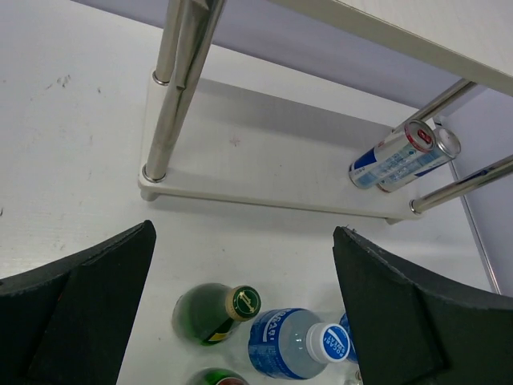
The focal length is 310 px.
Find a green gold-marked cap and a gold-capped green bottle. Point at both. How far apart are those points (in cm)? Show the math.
Green gold-marked cap: pixel (243, 304), depth ≈ 25.1 cm
Gold-capped green bottle: pixel (211, 310), depth ≈ 29.0 cm
Offset across the image ≈ 3.7 cm
Depth offset = 29.0 - 25.1 = 3.9 cm
Total distance = √(offset across the image² + depth offset²) = √(3.7² + 3.9²) = 5.4 cm
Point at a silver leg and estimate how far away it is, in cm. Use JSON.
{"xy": [202, 15], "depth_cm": 20.0}
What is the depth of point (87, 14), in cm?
53.0
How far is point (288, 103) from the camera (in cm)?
54.6
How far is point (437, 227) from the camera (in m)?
0.68
